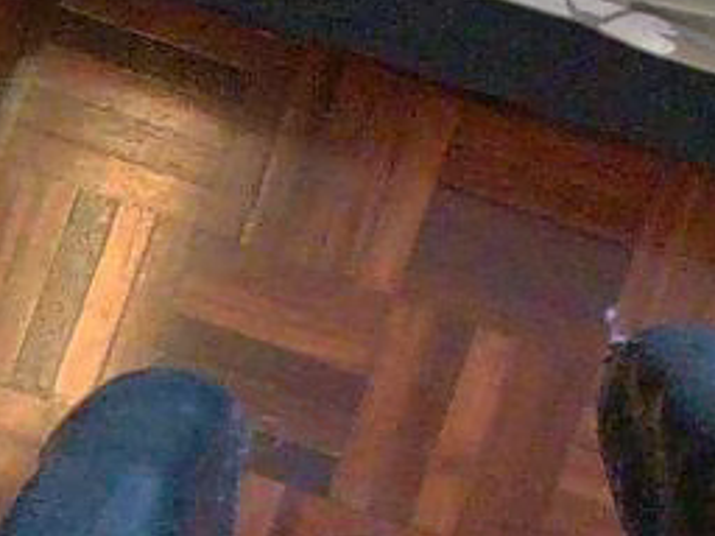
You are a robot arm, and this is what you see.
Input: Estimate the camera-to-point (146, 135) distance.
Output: I'd say 69.2 centimeters.
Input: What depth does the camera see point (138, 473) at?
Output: Depth: 7.4 centimeters.
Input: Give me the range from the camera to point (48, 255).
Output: Roughly 68.8 centimeters.
